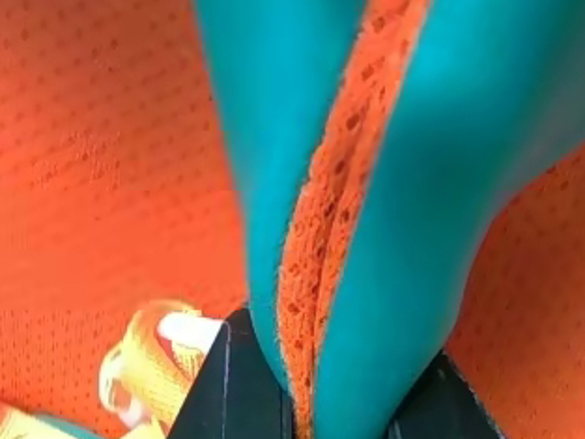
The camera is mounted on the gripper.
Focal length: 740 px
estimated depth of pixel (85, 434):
14.5 cm
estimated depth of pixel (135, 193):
12.5 cm
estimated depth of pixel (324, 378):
8.2 cm
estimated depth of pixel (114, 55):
11.6 cm
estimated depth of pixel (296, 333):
8.1 cm
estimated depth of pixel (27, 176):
12.9 cm
